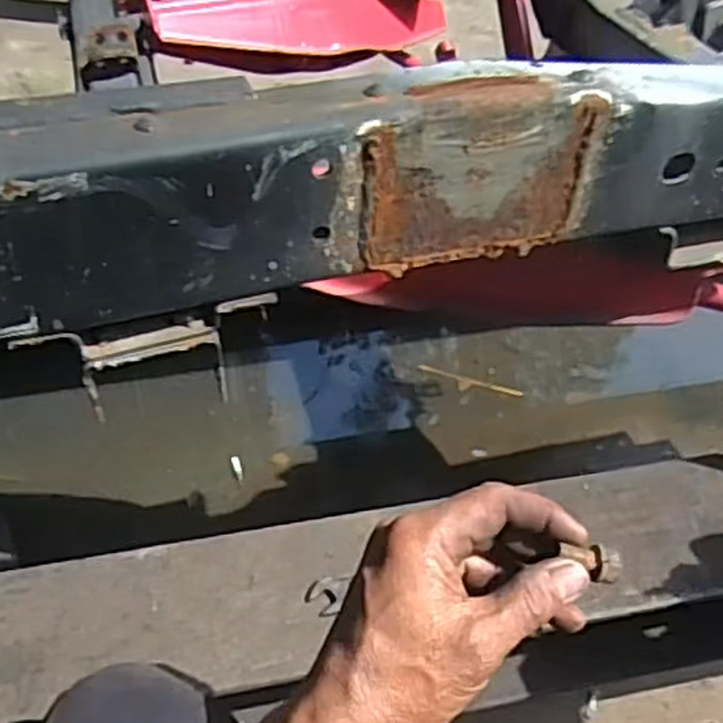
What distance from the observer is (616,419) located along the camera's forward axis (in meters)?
1.273

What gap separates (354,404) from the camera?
1.282 meters

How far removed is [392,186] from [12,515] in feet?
2.910

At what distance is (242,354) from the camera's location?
1.365 m

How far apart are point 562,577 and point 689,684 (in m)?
0.734

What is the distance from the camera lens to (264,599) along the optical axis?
2.065 feet

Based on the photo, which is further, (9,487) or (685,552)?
(9,487)

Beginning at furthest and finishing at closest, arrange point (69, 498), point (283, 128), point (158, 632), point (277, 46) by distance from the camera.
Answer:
point (69, 498) > point (277, 46) > point (158, 632) > point (283, 128)

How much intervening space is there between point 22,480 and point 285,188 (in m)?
0.898

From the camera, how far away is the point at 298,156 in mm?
416

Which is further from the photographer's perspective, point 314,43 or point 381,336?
point 381,336

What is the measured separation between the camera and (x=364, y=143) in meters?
0.424

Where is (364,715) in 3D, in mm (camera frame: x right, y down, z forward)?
(1, 142, 333)

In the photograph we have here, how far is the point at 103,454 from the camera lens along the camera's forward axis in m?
1.208

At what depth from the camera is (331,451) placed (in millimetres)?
1225

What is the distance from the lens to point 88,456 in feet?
3.957

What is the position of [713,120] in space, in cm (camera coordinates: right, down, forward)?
(21.7, -14.8, 50.7)

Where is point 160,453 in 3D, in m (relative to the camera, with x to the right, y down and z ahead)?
(-0.297, 0.135, 1.210)

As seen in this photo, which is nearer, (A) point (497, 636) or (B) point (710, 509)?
(A) point (497, 636)

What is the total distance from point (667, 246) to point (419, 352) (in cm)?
81.5

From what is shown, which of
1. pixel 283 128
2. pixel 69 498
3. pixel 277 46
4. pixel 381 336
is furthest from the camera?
pixel 381 336

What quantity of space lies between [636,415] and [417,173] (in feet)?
3.050

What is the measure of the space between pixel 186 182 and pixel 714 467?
53.8 centimetres
